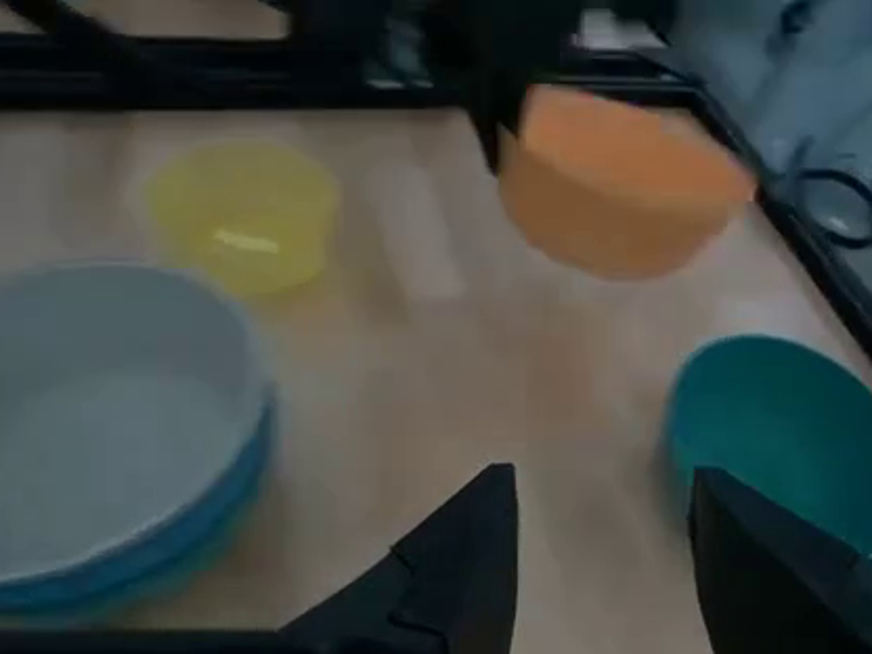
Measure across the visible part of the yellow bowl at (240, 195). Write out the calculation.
Actual size: about 12.5 cm
Edge pixels: (149, 218), (334, 218)
Apparent size = 334 - 149 = 185 px
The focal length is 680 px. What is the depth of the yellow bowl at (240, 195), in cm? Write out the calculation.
Depth = focal length * actual size / apparent size = 680 * 12.5 / 185 = 45.9 cm
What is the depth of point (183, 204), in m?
0.481
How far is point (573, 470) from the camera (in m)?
0.423
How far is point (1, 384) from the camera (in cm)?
33.8
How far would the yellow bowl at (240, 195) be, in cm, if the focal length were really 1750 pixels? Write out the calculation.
Depth = focal length * actual size / apparent size = 1750 * 12.5 / 185 = 118.2 cm
